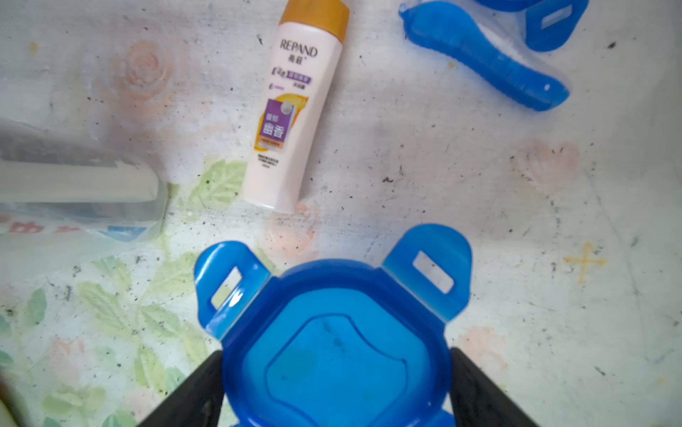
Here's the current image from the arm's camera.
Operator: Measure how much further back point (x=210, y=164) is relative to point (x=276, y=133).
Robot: 33 mm
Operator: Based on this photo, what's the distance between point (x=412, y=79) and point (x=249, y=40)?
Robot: 114 mm
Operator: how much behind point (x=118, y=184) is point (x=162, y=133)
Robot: 30 mm
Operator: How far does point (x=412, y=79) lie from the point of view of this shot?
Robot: 157 mm
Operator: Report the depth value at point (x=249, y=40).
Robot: 163 mm
